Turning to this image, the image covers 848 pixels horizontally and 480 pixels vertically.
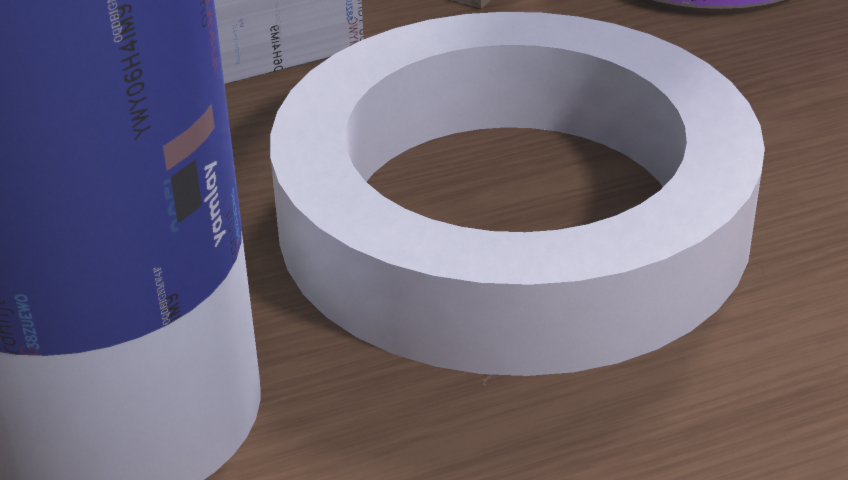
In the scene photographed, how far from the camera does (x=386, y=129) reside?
0.351m

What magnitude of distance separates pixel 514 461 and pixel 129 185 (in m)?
0.094

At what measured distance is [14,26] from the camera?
20.5cm

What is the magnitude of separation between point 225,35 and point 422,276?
0.405 feet

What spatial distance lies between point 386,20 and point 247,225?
0.334 ft

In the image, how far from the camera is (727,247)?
0.983 ft

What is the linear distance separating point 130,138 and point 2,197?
0.021 meters

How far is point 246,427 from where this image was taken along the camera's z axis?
0.281 m

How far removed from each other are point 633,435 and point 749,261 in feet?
0.205

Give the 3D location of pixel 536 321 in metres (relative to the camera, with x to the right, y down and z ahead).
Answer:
(0.022, 0.016, 0.285)

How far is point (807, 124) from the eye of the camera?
1.201 feet

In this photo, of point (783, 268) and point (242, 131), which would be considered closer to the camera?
point (783, 268)

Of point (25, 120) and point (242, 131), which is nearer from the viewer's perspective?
point (25, 120)

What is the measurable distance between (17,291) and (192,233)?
0.098ft

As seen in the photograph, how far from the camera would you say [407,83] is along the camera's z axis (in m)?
0.349

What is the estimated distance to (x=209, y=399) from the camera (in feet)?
0.868

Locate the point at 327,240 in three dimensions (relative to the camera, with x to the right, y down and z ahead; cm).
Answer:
(-2.0, 0.0, 29.5)

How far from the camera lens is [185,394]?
25.9cm

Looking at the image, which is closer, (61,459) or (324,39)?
(61,459)

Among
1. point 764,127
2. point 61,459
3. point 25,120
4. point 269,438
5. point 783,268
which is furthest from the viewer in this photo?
point 764,127

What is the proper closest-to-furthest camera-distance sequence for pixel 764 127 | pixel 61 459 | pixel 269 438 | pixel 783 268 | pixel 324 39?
pixel 61 459
pixel 269 438
pixel 783 268
pixel 764 127
pixel 324 39

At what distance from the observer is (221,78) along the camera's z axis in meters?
0.245

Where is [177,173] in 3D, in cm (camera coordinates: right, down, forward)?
(-4.0, -1.1, 23.4)
